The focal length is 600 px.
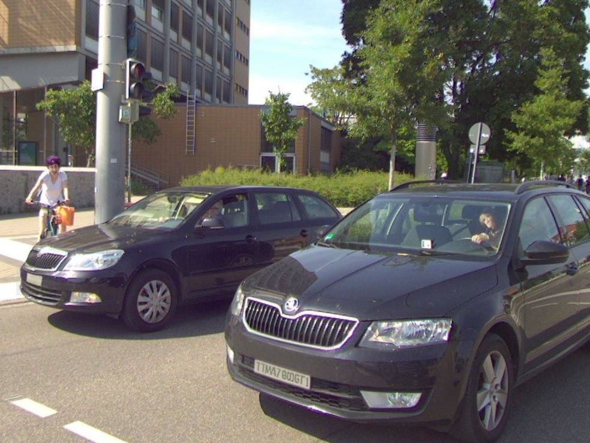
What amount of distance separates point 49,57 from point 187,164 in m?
9.75

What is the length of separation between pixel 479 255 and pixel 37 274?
423 centimetres

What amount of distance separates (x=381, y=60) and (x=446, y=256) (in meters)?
11.6

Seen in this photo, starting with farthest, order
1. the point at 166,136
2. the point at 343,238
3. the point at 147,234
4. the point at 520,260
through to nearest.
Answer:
the point at 166,136, the point at 147,234, the point at 343,238, the point at 520,260

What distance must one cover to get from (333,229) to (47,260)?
2.92 metres

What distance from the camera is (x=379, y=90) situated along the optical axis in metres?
15.6

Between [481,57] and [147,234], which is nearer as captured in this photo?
[147,234]

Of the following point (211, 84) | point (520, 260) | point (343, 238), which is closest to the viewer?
point (520, 260)

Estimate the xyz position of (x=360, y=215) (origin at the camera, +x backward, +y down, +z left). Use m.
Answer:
(-5.26, -0.05, -0.54)

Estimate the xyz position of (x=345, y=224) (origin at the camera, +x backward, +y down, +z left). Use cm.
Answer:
(-515, 2, -40)

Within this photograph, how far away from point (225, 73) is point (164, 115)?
33105 mm

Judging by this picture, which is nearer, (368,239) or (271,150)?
(368,239)

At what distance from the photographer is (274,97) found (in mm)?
28216

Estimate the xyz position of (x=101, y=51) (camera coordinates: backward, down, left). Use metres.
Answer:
(-8.40, -2.42, 2.87)

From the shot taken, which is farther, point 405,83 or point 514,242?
point 405,83

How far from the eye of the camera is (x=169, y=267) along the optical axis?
20.7ft

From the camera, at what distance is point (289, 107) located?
28392 millimetres

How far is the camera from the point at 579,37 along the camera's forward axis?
40.0m

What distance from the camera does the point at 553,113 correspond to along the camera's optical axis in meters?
23.9

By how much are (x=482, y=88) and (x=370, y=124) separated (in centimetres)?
3229

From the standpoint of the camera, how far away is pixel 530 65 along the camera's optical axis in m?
40.3

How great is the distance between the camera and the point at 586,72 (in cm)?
4330

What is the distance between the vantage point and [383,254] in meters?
4.23
